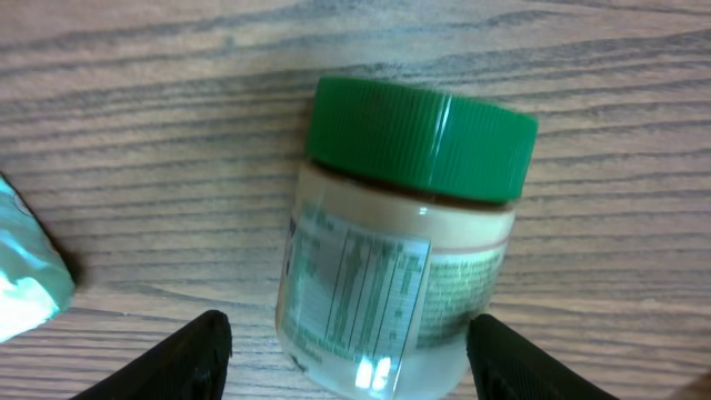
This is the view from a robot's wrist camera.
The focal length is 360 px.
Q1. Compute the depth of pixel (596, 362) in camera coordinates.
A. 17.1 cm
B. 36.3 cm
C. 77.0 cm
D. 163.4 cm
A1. A

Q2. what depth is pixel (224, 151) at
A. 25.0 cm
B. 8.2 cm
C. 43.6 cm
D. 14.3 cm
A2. D

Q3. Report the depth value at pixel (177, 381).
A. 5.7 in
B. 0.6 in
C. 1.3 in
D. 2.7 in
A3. D

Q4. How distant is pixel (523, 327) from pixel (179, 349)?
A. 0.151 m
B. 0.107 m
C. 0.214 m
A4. A

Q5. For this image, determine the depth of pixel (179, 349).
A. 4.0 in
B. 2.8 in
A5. B

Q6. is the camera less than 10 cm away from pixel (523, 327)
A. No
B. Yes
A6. A

